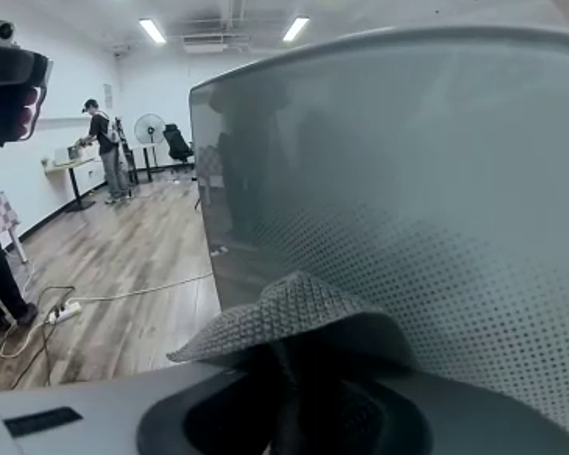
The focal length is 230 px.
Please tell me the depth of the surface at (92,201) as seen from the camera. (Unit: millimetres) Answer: 3402
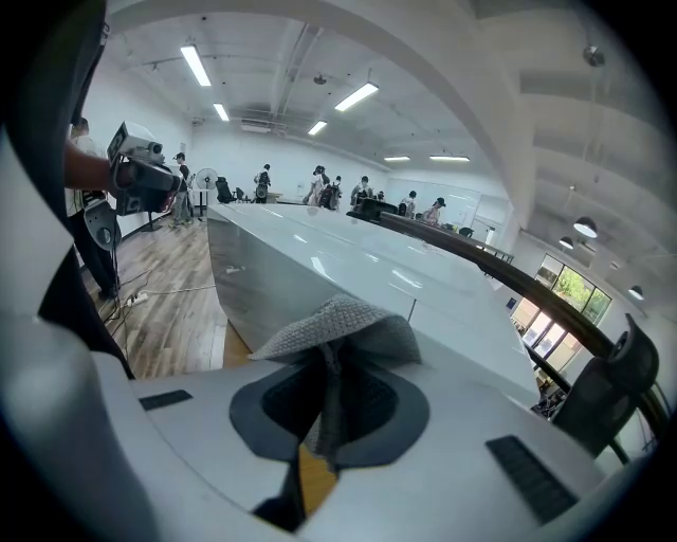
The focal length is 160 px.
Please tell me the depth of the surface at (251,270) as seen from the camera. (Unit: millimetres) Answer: 156
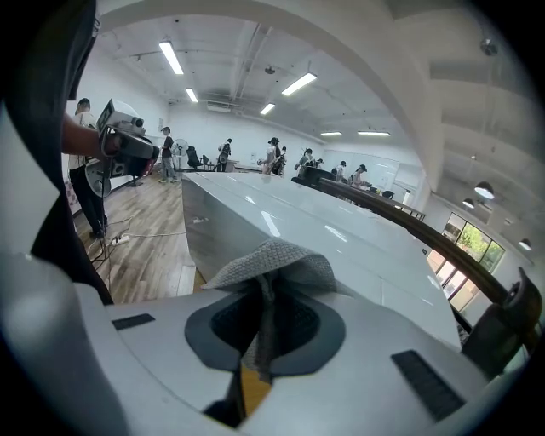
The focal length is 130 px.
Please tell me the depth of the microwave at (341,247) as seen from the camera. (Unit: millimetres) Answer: 119
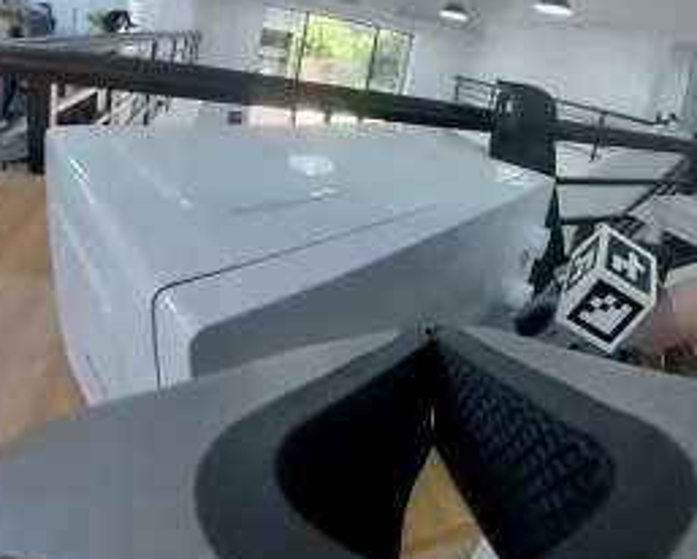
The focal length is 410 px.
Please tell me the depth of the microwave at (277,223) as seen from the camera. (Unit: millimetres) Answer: 246
